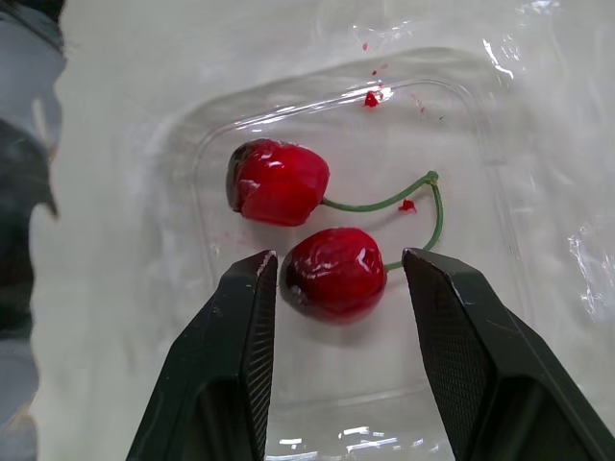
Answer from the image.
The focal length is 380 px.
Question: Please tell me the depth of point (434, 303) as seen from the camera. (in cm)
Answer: About 8.5 centimetres.

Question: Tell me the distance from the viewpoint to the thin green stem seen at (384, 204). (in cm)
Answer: I'd estimate 12.7 centimetres.

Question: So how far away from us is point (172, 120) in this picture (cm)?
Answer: I'd say 13.6 centimetres.

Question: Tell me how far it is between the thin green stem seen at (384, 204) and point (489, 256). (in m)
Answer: The distance is about 0.038 metres.

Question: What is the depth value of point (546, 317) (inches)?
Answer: Maybe 4.7 inches.

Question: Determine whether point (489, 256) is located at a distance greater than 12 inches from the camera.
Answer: No

